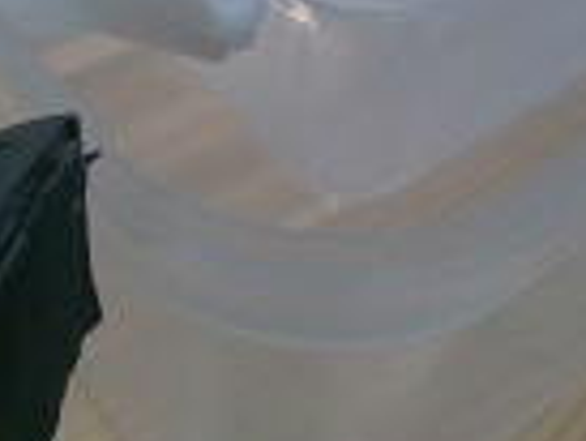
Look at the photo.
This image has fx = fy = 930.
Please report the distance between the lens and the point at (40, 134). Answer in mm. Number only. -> 92
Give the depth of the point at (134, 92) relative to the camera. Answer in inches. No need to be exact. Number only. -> 10
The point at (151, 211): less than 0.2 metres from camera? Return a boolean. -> true
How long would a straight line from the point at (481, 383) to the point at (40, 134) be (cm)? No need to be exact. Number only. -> 10
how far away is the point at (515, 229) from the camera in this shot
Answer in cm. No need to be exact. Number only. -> 11
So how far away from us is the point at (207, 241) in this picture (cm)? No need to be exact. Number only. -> 9
